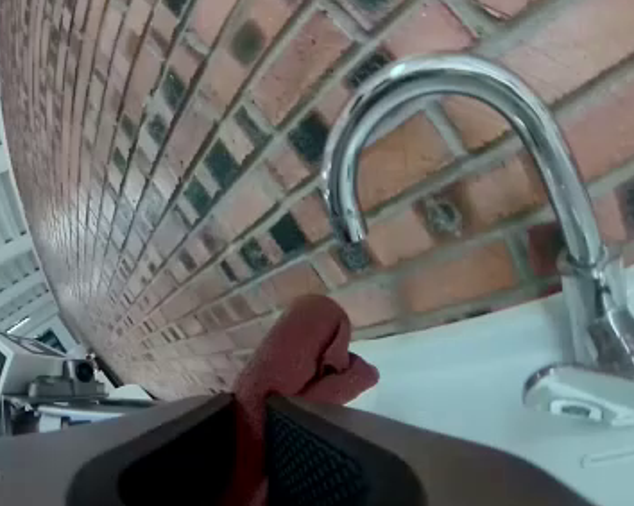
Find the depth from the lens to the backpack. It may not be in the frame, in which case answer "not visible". not visible
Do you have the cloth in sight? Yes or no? Yes
